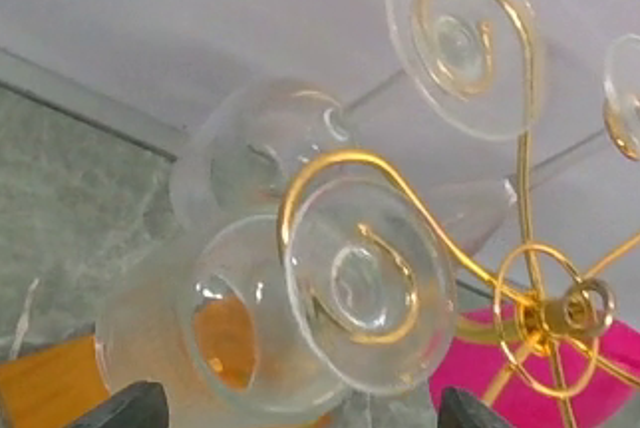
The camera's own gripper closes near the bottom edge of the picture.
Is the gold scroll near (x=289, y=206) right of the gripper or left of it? Left, as far as I can tell.
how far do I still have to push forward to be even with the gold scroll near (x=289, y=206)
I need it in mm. Approximately 63 millimetres.
